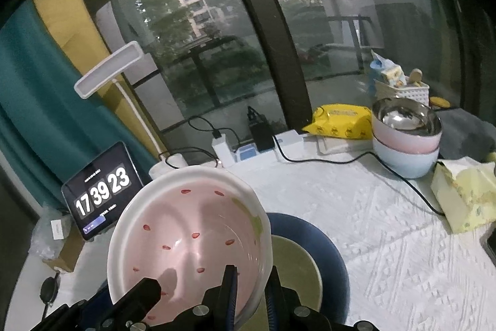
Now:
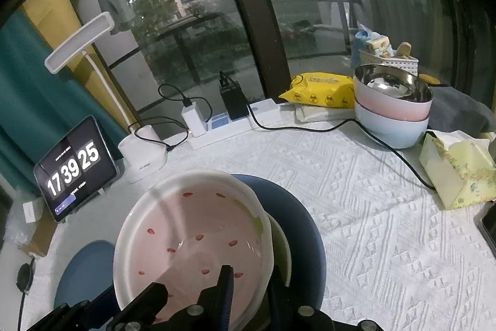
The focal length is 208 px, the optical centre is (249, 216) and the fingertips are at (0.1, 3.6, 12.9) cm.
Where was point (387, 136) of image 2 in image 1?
[401, 167]
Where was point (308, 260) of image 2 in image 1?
[332, 283]
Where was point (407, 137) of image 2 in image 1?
[420, 168]
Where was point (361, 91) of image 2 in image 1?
[378, 127]
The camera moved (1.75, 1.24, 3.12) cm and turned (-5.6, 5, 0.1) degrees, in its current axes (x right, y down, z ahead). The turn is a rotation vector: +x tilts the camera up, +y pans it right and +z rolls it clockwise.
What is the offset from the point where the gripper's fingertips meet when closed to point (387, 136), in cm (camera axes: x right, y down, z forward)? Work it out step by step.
Match in image 1: (401, 167)
Lens distortion: too large to triangulate
Depth by eye ~ 21.3 cm
Right of the camera ~ 17.9 cm
Down from the camera ~ -10.5 cm
Offset = (right, down, depth) - fingertips = (17.9, -10.5, 21.3) - (0.1, 3.6, 12.9) = (17.8, -14.1, 8.4) cm
Between the fingers? no
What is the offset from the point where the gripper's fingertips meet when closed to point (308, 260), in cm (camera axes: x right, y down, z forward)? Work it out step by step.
Match in image 1: (332, 283)
Lens distortion: too large to triangulate
Depth by eye ~ 11.7 cm
Right of the camera = (x - centre x) * depth / focal length = (308 - 249) * 11.7 / 208 = 3.3 cm
Down from the camera = (y - centre y) * depth / focal length = (260 - 216) * 11.7 / 208 = 2.5 cm
Offset = (right, down, depth) - fingertips = (3.3, 2.5, 11.7) - (0.1, 3.6, 12.9) = (3.2, -1.1, -1.2) cm
Between the fingers? maybe
